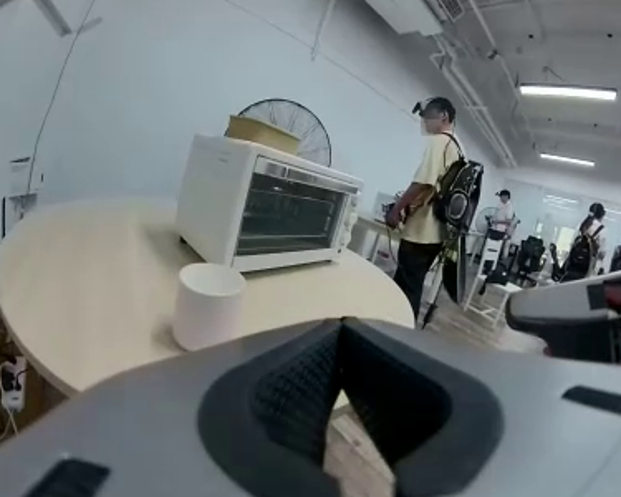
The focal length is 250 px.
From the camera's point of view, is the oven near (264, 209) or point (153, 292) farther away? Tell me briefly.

Depth comparison of point (153, 292) and the oven near (264, 209): the farther is the oven near (264, 209).

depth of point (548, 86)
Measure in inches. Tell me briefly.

Relative to the camera, point (548, 86) sits at a depth of 69.6 inches.

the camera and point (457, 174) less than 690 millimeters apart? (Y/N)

N.

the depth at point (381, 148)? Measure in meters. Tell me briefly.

The distance from the camera to point (381, 148) is 2.660 meters.

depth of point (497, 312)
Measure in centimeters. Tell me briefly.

The z-distance from the camera to point (497, 312) is 236.2 centimeters.

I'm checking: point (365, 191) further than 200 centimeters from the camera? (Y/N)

Y.

